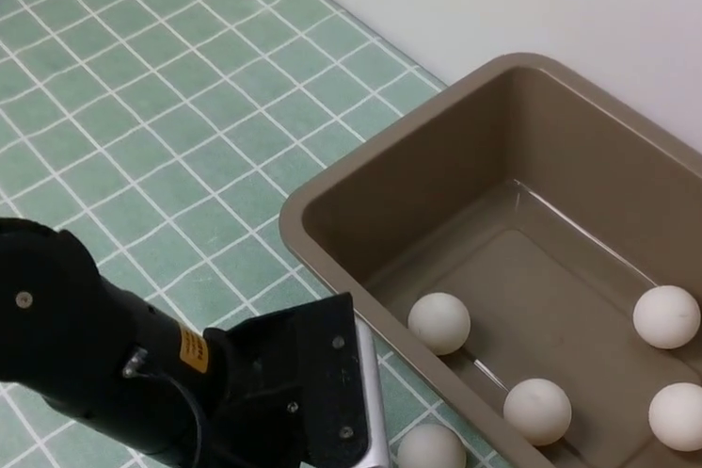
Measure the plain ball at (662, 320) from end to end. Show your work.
Physical span ≈ 4.0 cm
Edges: (644, 339), (690, 293)
Apparent span = sqrt((690 - 644)^2 + (339 - 293)^2) = 65 px
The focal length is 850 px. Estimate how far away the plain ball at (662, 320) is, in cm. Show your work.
Depth = focal length * physical span / apparent span = 850 * 4.0 / 65 = 52.3 cm
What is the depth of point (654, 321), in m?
0.537
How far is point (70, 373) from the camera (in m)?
0.309
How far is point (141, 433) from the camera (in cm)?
34.0
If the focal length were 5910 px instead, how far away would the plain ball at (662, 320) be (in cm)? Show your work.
Depth = focal length * physical span / apparent span = 5910 * 4.0 / 65 = 363.7 cm
